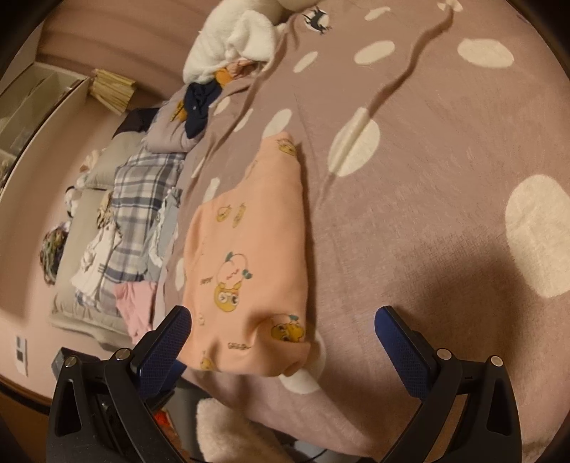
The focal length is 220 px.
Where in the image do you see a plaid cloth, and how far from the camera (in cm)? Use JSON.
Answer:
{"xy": [142, 199], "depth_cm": 63.1}

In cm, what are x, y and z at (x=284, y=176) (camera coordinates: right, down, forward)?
(0.0, -5.6, 17.3)

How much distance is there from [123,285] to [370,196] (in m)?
0.73

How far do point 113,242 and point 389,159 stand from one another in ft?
2.59

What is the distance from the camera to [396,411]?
0.08 m

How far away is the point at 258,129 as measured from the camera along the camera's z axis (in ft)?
1.06

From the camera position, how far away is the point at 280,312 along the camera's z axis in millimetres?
130

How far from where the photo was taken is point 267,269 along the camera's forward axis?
0.14m

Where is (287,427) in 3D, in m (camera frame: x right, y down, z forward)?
(0.002, 0.130, 0.119)

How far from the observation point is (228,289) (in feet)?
0.51

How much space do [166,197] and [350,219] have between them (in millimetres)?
688

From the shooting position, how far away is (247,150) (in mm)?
325

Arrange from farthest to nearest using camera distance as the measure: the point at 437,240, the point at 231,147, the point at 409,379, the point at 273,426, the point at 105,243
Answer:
the point at 105,243, the point at 231,147, the point at 273,426, the point at 437,240, the point at 409,379

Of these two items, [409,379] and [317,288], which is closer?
[409,379]

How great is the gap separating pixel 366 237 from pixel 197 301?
0.529 ft

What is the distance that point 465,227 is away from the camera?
0.08 meters

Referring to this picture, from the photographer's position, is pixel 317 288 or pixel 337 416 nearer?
pixel 337 416

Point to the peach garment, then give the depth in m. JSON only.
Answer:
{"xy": [249, 270], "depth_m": 0.149}

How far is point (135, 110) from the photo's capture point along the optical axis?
3.056ft
